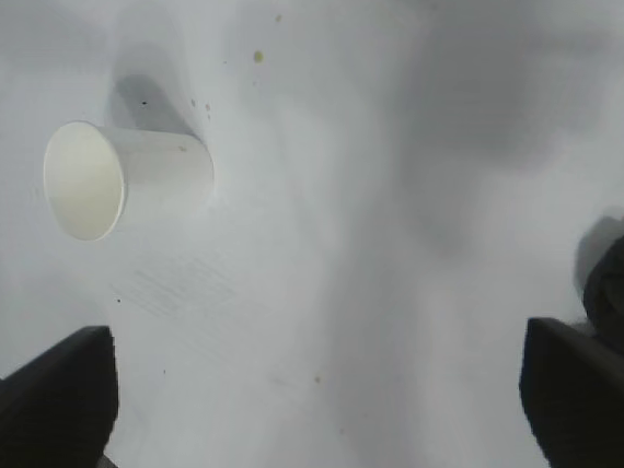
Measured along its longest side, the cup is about 97 millimetres.
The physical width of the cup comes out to 53 millimetres.
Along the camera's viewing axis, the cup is 307 millimetres out.
